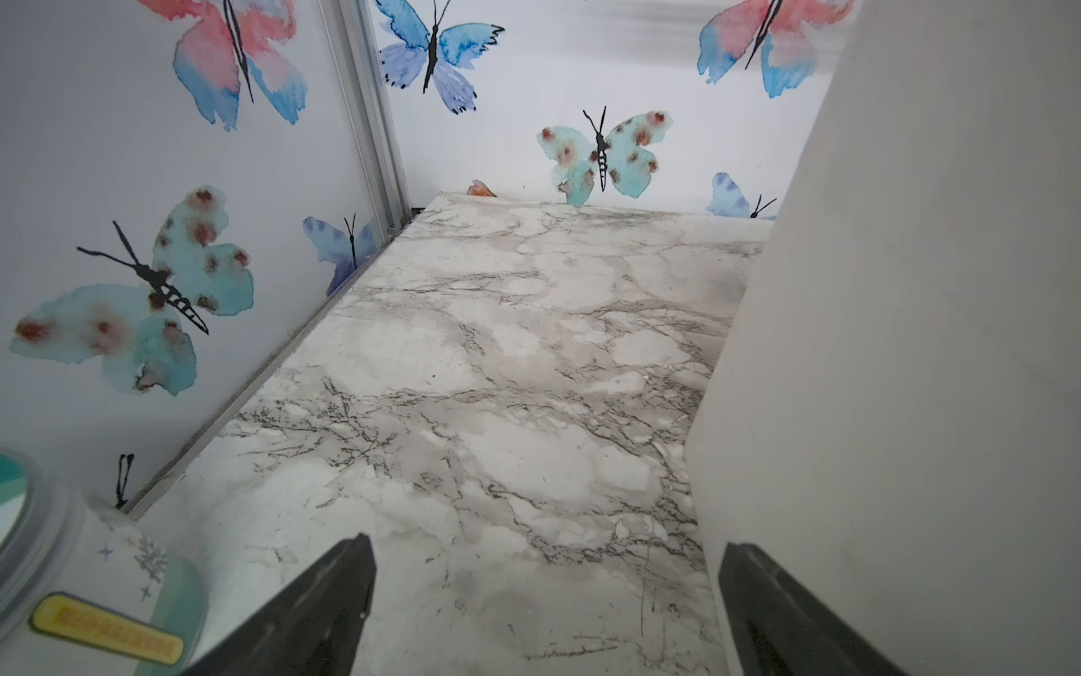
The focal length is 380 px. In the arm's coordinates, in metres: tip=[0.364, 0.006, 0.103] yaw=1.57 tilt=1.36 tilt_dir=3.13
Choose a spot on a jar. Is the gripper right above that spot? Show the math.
Jar: pixel (103, 604)
Going straight down, the gripper lands at: (538, 661)
Offset right in the image ≈ -0.139 m
Offset up in the image ≈ 0.003 m
Image right, in the arm's axes = (cos(yaw), sin(yaw)) = (cos(1.57), sin(1.57)) = (0.001, 1.000)
Image up, in the arm's axes = (-sin(yaw), cos(yaw)) = (-1.000, 0.001)
Move = offset right × image right + offset up × image up = -0.139 × (0.001, 1.000) + 0.003 × (-1.000, 0.001) = (-0.003, -0.139) m
New position = tip + move = (0.364, 0.006) + (-0.003, -0.139) = (0.361, -0.133) m
Length of the move = √((-0.003)² + (-0.139)²) = 0.139 m
Lined up (within 0.02 m)? 0.139 ≥ 0.02, so no
